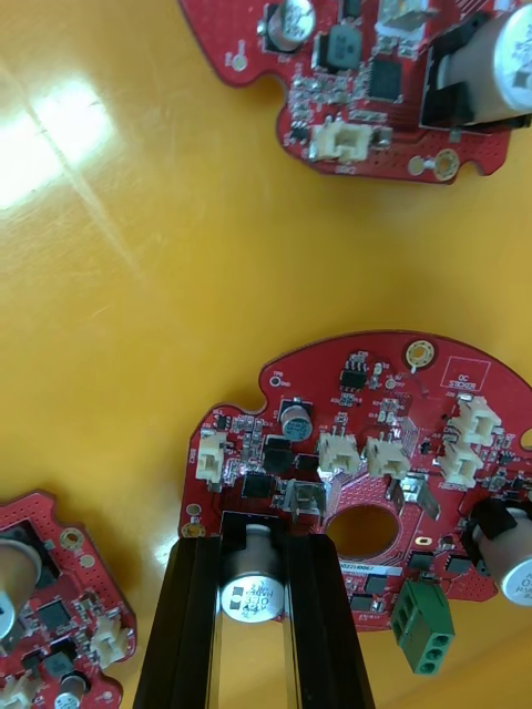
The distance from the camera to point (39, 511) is 4.1 inches.
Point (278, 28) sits 2.7 inches from the camera.
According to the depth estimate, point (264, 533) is 3.9 inches from the camera.
